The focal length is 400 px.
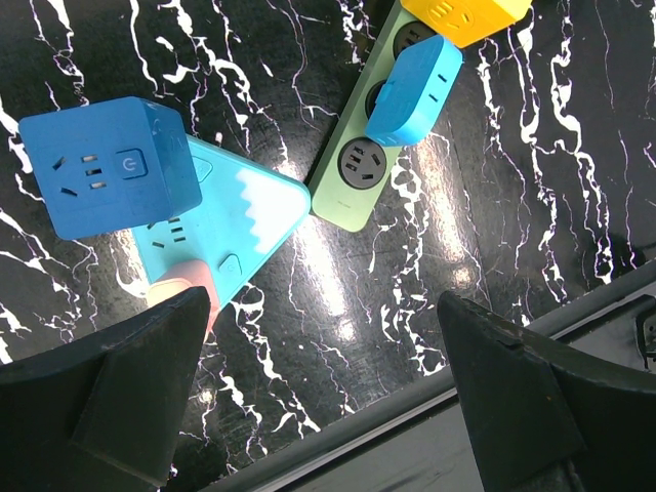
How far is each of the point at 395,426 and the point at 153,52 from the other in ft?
1.201

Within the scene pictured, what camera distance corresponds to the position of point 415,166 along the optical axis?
1.079 feet

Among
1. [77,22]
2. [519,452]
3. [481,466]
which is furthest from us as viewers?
[77,22]

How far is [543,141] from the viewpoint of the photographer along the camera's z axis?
359mm

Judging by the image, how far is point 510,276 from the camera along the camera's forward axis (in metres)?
0.376

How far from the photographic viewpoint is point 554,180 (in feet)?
1.214

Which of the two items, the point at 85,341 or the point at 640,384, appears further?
the point at 85,341

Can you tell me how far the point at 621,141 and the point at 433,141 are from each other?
20.6 centimetres

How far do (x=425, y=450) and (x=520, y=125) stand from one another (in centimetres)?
31.4

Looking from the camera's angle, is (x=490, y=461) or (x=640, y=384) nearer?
(x=640, y=384)

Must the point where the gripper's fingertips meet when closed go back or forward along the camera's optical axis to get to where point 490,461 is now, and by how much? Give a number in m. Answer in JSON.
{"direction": "back", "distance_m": 0.044}

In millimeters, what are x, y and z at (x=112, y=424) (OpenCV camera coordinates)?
(-46, 37, 83)

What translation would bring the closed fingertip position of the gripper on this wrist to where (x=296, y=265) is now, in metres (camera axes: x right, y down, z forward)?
(-0.024, -0.006, 0.167)

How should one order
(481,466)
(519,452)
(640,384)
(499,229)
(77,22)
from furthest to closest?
1. (499,229)
2. (77,22)
3. (481,466)
4. (519,452)
5. (640,384)

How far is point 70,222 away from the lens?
0.192 metres

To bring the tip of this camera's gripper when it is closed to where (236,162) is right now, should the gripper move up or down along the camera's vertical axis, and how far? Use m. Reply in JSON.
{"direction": "up", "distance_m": 0.074}

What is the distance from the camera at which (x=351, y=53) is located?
0.298m

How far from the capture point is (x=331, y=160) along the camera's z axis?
0.280 meters

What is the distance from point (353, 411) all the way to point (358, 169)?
0.214 metres

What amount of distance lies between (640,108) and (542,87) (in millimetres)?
117

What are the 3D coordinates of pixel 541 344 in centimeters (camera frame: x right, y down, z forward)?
(5.0, 2.2, 9.4)

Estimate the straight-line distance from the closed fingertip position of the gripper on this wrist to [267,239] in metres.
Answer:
0.123

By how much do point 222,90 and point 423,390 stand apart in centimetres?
31.4

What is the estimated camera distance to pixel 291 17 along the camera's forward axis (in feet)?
0.927

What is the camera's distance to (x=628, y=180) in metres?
0.395

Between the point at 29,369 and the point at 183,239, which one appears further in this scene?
the point at 183,239

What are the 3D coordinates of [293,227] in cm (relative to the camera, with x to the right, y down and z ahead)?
(-2.4, -1.5, 26.5)
